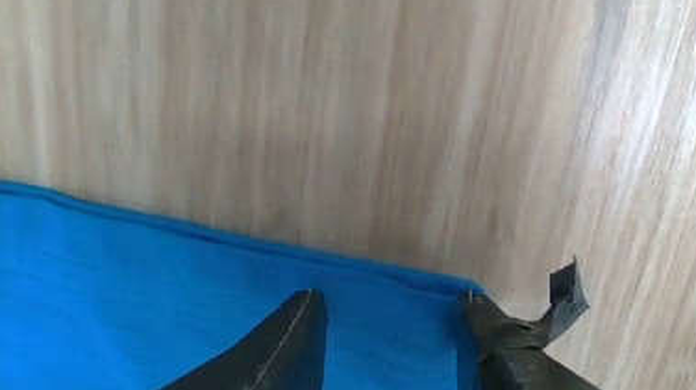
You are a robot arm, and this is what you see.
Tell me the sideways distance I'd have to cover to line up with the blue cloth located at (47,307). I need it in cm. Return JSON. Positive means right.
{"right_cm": -7.7}

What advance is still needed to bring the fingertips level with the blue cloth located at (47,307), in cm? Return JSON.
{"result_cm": 0.8}

